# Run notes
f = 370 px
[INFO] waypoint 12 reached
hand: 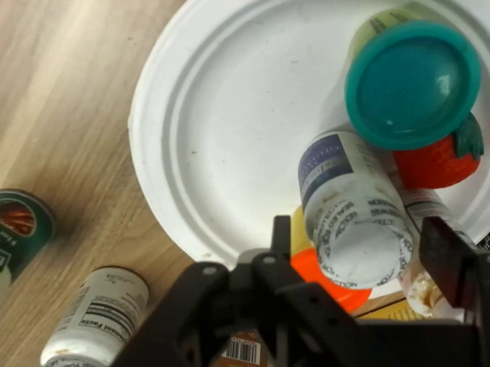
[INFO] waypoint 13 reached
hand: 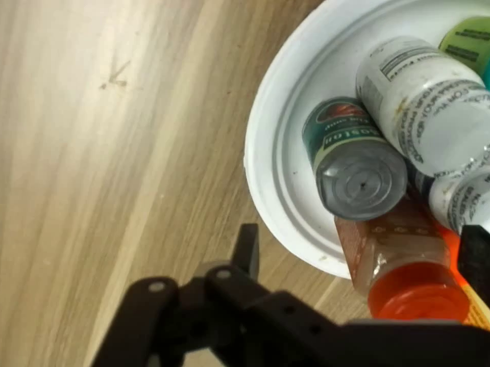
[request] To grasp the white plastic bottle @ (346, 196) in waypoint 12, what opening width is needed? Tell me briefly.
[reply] It measures about 0.043 m.
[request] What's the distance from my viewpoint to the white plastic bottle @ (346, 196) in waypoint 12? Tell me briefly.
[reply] Its depth is about 0.154 m.
